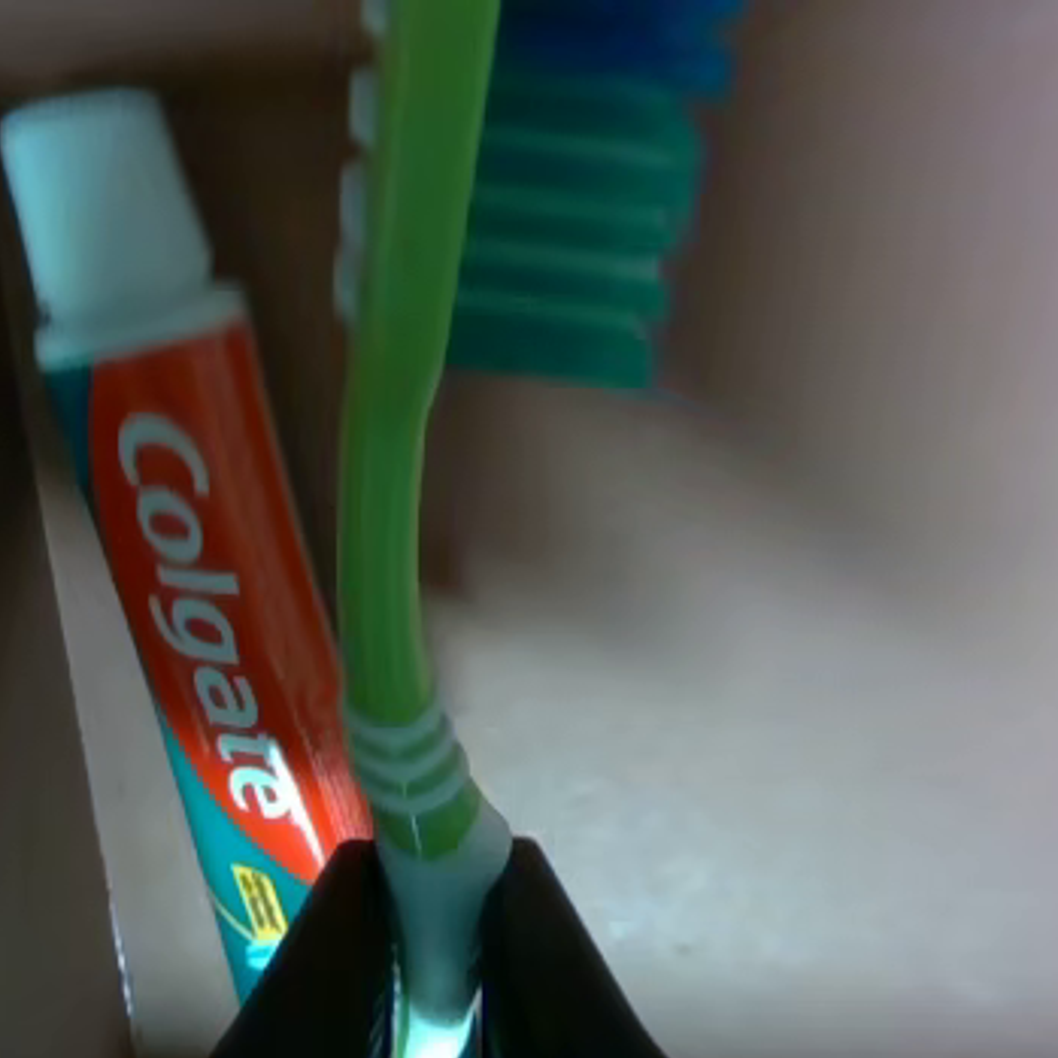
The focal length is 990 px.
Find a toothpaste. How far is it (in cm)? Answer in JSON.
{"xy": [150, 368], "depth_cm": 9.9}
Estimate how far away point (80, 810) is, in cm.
13.1
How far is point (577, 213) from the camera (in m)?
0.099
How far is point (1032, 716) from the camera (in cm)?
12.5
